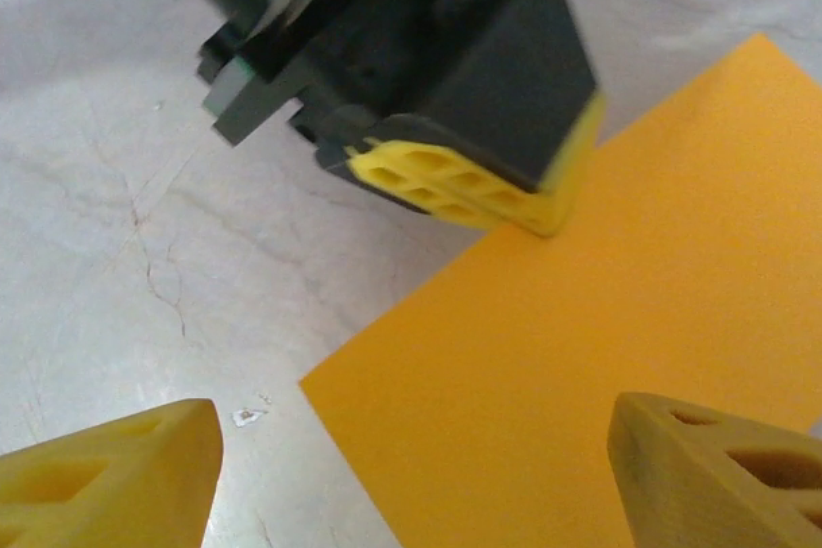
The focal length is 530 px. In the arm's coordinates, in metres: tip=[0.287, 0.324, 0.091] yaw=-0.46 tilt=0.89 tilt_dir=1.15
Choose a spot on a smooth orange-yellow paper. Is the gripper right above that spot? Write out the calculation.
Smooth orange-yellow paper: at (689, 285)
Going straight down, the gripper lands at: (421, 438)
Gap right in the image ≈ 0.078 m
Gap up in the image ≈ 0.041 m
Image right, in the arm's axes = (cos(yaw), sin(yaw)) = (cos(-0.46), sin(-0.46)) = (0.896, -0.444)
Image up, in the arm's axes = (-sin(yaw), cos(yaw)) = (0.444, 0.896)
Move = gap right · image right + gap up · image up = 0.078 · (0.896, -0.444) + 0.041 · (0.444, 0.896) = (0.088, 0.002) m
Target = tip + move = (0.287, 0.324) + (0.088, 0.002) = (0.375, 0.326) m
Distance to move = √(0.088² + 0.002²) = 0.088 m
Lined up (within 0.02 m)? 0.088 ≥ 0.02, so no
